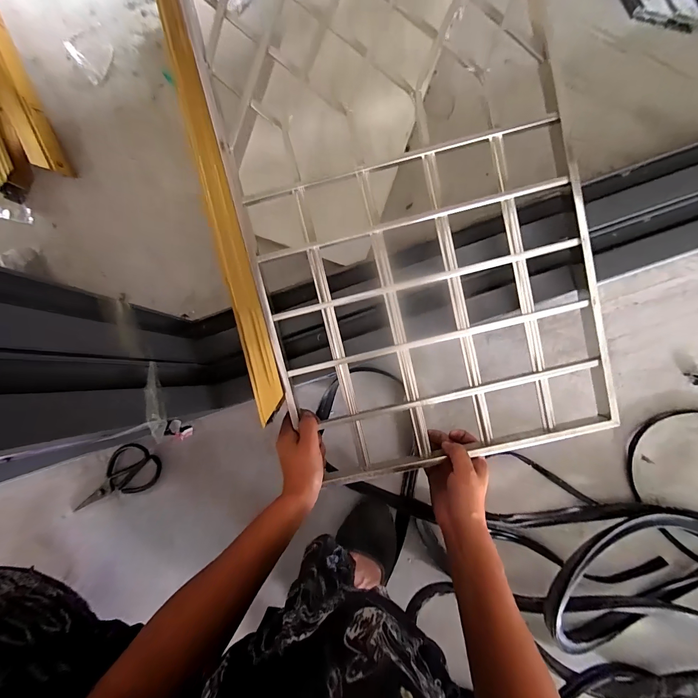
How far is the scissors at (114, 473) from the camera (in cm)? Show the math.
Opposite edges: (126, 444), (80, 509)
True span parallel to the image plane ≈ 13.6 cm
Span in the image = sqrt((126 - 80)^2 + (509 - 444)^2) = 80 px
Focal length ≈ 330 px
Distance = focal length * true span / span in the image = 330 * 13.6 / 80 = 56.1 cm
